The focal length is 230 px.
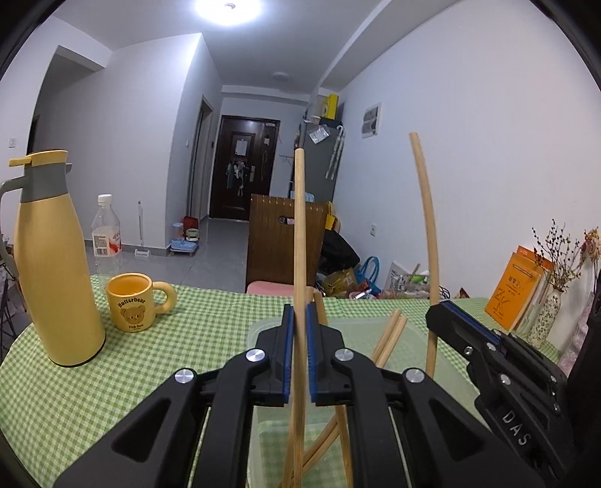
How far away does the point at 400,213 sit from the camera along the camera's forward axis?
59.43 inches

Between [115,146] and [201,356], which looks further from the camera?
[115,146]

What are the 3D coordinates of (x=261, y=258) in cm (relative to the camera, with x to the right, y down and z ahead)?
(-19.0, 2.6, 117.9)

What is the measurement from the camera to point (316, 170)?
285.7 cm

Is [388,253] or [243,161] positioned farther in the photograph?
[243,161]

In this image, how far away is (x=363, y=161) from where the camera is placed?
2.15 m

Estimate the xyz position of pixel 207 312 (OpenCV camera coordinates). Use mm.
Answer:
(-188, 122, 446)

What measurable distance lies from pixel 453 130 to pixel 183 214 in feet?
10.44

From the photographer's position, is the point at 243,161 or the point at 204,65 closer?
the point at 204,65

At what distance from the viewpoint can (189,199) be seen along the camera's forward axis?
3162 millimetres

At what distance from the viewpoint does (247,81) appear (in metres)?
3.23

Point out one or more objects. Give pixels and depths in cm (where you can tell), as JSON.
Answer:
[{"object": "yellow bear mug", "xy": [131, 302], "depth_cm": 31.2}, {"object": "wooden chopstick", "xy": [298, 233], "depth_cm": 14.2}, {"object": "clear plastic container", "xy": [262, 326]}, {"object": "yellow thermos", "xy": [49, 262]}, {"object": "clear plastic bottle", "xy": [106, 233]}, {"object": "green checked tablecloth", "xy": [169, 356], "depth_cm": 30.4}]

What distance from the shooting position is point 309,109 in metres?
3.61

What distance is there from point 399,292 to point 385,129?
4.778ft

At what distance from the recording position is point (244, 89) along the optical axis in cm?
348.3

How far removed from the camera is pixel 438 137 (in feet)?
3.54

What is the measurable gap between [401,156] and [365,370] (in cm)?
177.8

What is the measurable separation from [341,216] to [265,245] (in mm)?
1682
